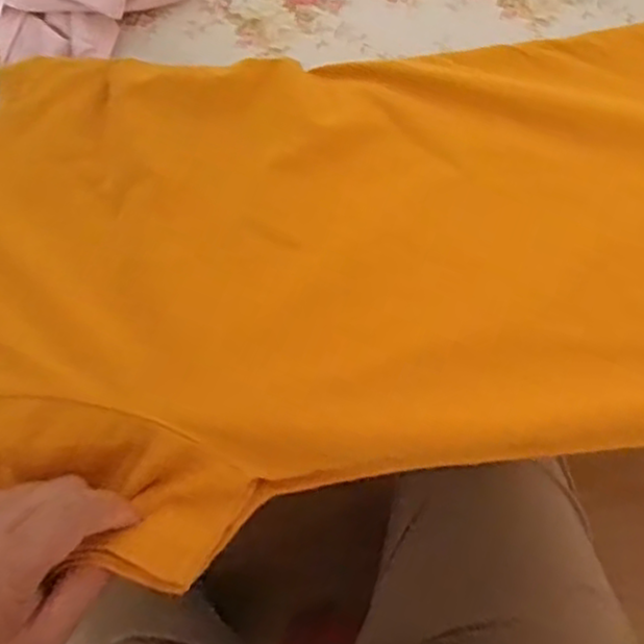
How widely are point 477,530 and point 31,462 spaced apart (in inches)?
13.79

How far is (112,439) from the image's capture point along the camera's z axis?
0.422 metres

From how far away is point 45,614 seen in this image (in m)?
0.380

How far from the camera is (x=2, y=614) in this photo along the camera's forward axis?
355 mm

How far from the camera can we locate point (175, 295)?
1.436ft

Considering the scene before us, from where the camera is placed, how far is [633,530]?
1.110 metres

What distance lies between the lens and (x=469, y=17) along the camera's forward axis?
46.9cm

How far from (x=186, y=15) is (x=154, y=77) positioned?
9.1 cm

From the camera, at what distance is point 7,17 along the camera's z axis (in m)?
0.522

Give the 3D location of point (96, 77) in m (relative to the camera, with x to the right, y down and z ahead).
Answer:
(-0.140, -0.160, 0.467)

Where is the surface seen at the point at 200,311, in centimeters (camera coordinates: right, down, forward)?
(-6.6, -1.1, 43.7)

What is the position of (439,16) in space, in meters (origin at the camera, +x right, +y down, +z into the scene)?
(0.084, -0.217, 0.474)

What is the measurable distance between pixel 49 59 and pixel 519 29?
31.6 cm

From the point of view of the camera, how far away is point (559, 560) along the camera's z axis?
596 millimetres

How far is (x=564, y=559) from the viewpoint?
0.597 metres
